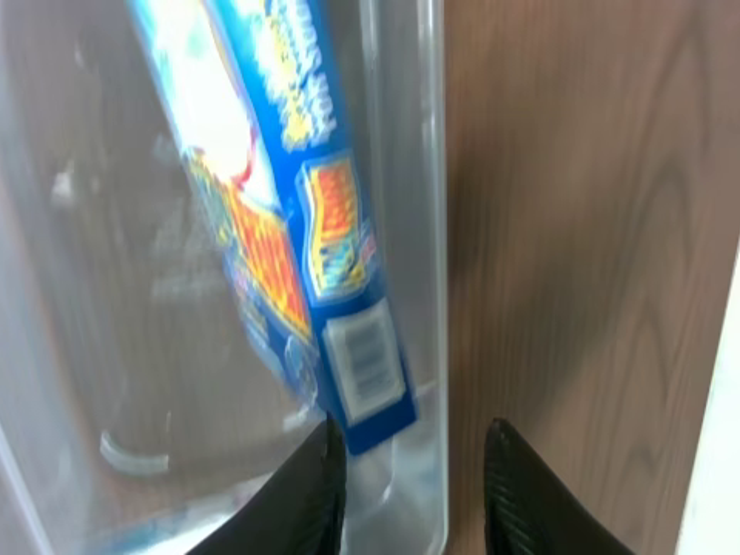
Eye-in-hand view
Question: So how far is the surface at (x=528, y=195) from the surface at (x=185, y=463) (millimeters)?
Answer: 229 mm

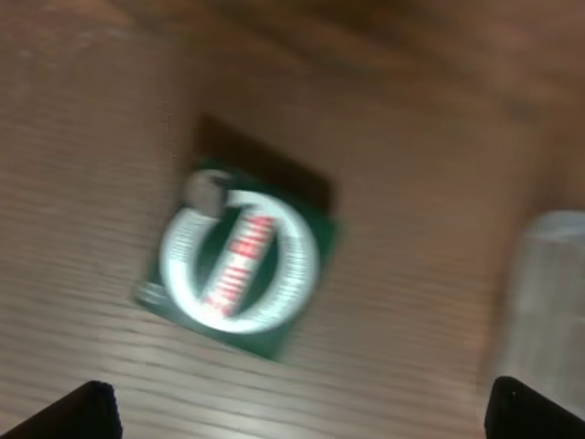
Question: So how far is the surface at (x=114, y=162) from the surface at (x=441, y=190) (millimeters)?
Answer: 143 mm

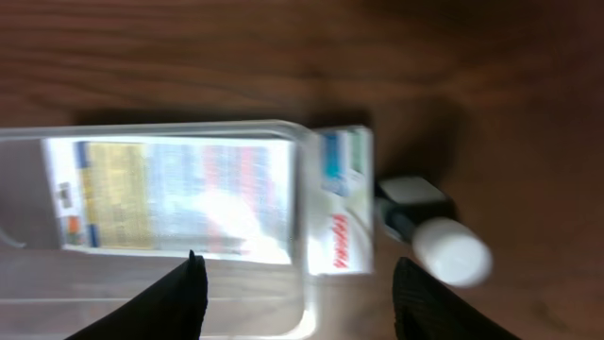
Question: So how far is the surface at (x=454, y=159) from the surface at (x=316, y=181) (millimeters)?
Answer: 118 mm

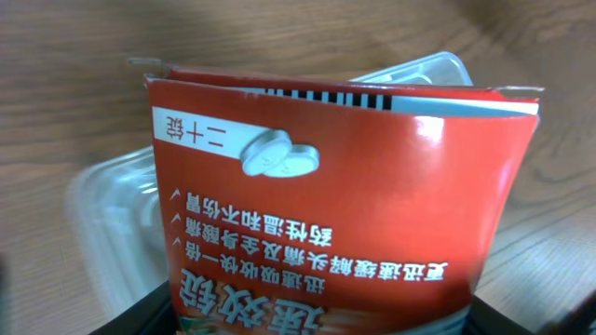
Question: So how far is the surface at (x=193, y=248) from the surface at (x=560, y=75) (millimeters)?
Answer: 639 mm

